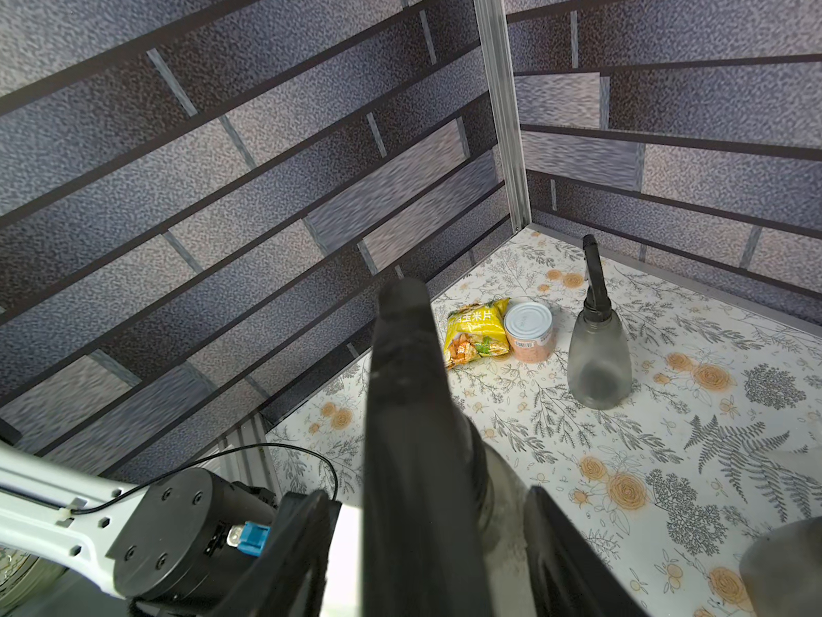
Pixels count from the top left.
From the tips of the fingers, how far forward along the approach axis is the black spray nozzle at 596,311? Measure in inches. 11.9in
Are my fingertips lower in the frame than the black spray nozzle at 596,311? yes
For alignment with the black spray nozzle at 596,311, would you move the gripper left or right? right
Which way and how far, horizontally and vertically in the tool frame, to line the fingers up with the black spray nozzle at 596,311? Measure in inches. right 7.8in and down 3.8in
